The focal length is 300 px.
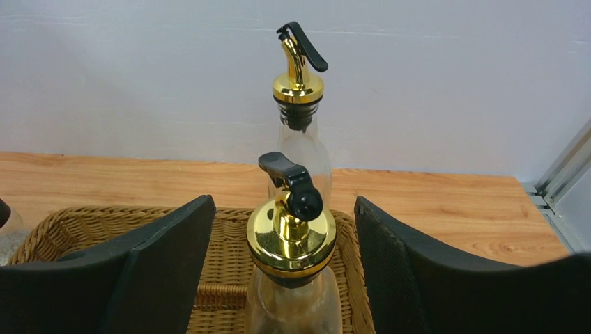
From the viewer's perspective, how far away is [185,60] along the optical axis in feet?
1.382

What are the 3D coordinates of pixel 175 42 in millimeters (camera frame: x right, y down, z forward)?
(-159, -167, 406)

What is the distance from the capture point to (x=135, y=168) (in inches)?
20.87

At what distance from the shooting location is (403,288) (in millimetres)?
79

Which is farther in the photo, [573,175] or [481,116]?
[573,175]

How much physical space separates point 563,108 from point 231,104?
0.497m

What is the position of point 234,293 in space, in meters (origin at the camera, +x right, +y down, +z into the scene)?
(-0.061, 0.136, 0.315)

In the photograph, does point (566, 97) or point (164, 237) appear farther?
point (566, 97)

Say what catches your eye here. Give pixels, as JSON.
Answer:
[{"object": "clear gold-spouted cruet", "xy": [293, 250]}]

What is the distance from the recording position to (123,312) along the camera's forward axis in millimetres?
74

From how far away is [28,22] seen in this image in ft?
1.305

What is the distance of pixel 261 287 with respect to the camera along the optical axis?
0.140 m

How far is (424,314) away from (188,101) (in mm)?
462

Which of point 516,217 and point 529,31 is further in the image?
point 516,217

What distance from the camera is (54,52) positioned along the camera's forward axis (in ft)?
1.386

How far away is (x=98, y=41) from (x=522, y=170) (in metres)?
0.703

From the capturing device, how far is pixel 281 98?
202mm

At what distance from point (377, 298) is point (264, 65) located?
1.228 ft
